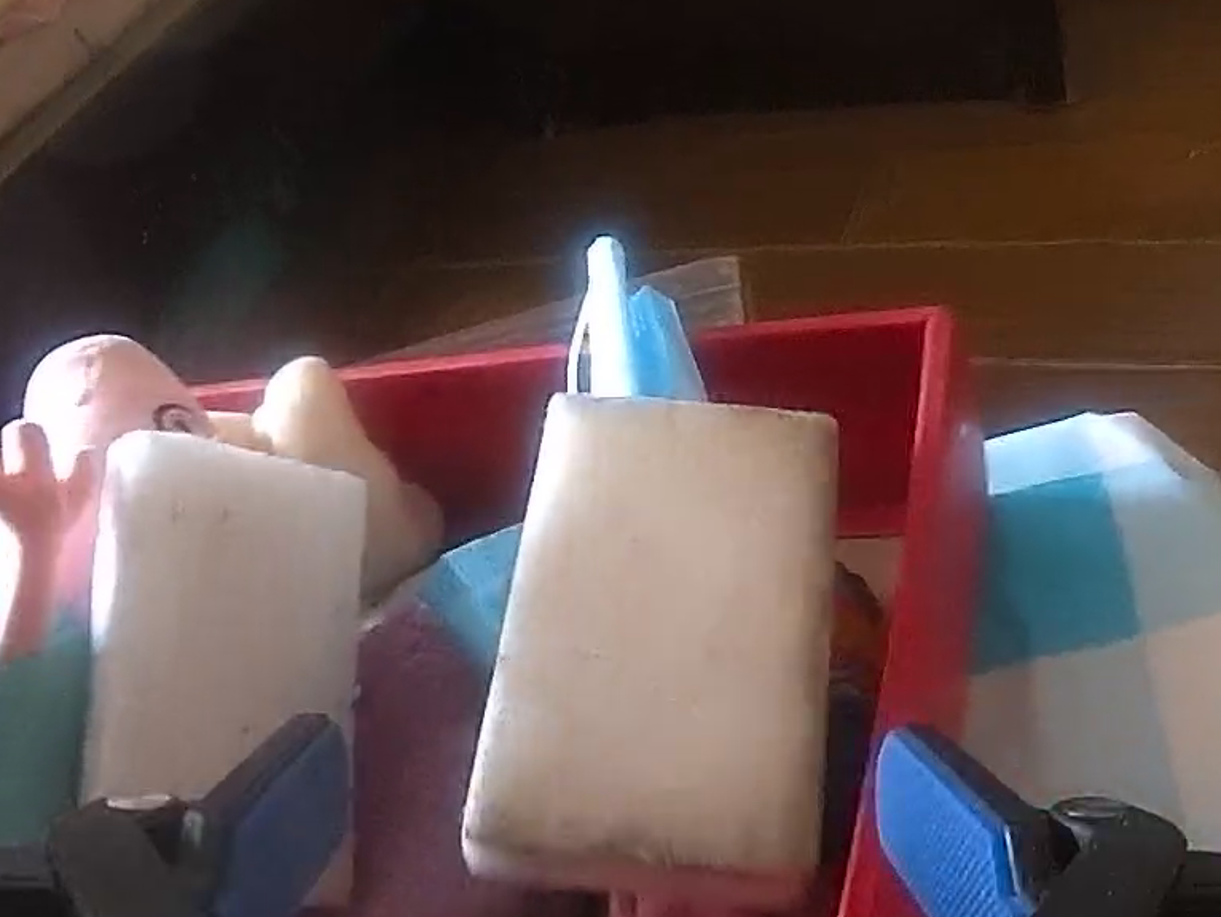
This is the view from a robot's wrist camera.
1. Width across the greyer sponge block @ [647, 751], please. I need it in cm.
6.1 cm
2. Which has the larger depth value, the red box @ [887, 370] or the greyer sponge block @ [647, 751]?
the red box
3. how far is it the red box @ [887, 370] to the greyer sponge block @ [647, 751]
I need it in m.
0.126 m
